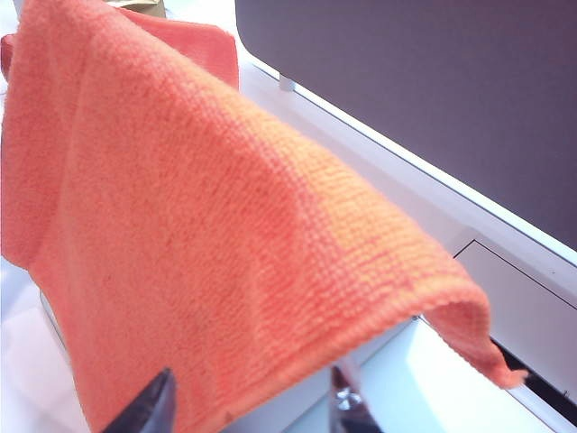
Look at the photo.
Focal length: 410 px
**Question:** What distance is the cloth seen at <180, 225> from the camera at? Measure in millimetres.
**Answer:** Roughly 142 mm from the viewpoint.

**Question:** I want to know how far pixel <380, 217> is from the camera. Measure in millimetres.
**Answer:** Approximately 94 mm.

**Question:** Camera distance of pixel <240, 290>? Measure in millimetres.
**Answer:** Somewhere near 125 mm.

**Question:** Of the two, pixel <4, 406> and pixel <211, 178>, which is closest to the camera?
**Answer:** That's pixel <211, 178>.

